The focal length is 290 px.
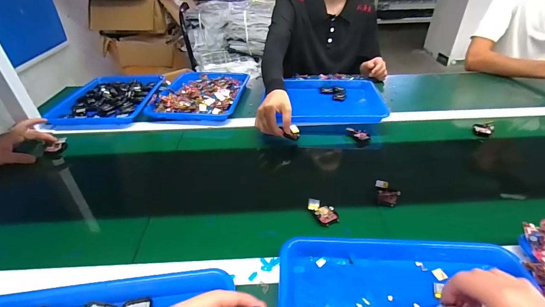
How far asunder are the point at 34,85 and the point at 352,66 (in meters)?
1.564

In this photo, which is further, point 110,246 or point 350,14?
point 350,14

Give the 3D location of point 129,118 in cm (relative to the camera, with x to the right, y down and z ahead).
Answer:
(-38.3, -9.3, 77.4)

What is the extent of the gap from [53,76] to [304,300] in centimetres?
182.1

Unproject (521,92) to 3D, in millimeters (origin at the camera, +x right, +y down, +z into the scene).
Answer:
(758, -187, 882)

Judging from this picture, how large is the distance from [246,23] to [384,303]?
1.370 metres

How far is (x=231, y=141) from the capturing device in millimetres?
724

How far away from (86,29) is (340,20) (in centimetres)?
150.6

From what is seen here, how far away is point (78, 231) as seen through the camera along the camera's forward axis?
0.794m

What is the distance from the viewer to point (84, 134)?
702mm

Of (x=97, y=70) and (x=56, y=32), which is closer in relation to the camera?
(x=56, y=32)

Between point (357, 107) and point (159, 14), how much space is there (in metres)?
1.468

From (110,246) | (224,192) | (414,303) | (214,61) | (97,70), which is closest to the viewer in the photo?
(414,303)

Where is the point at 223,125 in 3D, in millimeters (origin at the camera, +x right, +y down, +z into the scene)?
(-129, -73, 756)

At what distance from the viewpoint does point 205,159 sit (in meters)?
0.709

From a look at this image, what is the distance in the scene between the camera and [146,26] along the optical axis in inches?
69.85

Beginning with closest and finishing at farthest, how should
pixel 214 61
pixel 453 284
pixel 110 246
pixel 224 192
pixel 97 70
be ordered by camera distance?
pixel 453 284 → pixel 224 192 → pixel 110 246 → pixel 214 61 → pixel 97 70

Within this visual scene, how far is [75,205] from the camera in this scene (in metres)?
0.868

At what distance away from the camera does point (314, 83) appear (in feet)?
2.892

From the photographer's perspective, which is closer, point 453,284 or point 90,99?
point 453,284

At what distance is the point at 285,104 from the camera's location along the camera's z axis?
67.1 centimetres

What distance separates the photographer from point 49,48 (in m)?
1.540

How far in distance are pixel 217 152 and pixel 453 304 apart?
1.771 feet
